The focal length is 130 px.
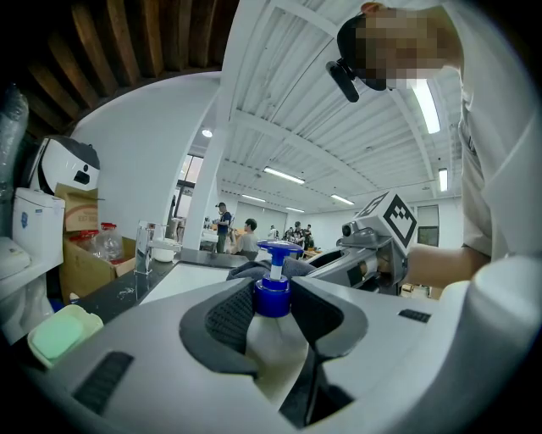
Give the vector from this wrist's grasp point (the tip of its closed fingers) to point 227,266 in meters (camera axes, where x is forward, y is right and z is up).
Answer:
(0.509, -0.232, -0.205)

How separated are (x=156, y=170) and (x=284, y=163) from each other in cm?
293.9

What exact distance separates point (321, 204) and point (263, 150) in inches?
122.41

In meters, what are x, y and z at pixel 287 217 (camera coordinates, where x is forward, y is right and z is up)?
(5.060, 0.667, -0.026)

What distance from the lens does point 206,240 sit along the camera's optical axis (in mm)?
2192

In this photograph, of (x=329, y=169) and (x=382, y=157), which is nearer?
(x=382, y=157)

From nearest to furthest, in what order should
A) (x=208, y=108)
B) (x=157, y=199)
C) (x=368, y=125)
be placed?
(x=157, y=199), (x=208, y=108), (x=368, y=125)

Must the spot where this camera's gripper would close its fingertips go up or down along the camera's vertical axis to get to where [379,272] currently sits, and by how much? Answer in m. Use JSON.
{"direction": "down", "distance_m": 0.021}

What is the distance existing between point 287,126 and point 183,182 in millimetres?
6068

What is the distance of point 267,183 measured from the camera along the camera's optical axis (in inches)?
171.32

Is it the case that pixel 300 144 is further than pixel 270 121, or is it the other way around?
pixel 300 144

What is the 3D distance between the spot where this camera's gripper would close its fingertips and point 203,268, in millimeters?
581

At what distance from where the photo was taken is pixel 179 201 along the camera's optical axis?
5.798 meters

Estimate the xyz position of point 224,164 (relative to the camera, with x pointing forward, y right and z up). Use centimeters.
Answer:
(357.3, -138.1, 159.0)

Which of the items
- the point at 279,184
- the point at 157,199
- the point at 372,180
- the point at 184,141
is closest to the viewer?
the point at 157,199

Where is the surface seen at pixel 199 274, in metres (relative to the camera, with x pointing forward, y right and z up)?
(0.472, -0.300, -0.242)

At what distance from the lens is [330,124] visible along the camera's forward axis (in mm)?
1738

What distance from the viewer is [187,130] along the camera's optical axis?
0.963 m

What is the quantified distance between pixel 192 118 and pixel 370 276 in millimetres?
1637

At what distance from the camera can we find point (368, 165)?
8.090 ft

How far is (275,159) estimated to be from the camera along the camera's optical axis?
3154 mm

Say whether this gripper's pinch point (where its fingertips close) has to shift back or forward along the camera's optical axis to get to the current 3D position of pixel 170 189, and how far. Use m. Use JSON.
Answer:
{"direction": "forward", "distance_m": 0.797}

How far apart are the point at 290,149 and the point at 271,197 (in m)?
2.282

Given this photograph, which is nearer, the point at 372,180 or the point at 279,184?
the point at 372,180

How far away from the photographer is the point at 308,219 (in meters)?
5.239

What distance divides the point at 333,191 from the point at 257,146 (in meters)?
3.119

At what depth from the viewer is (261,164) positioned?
352.3 cm
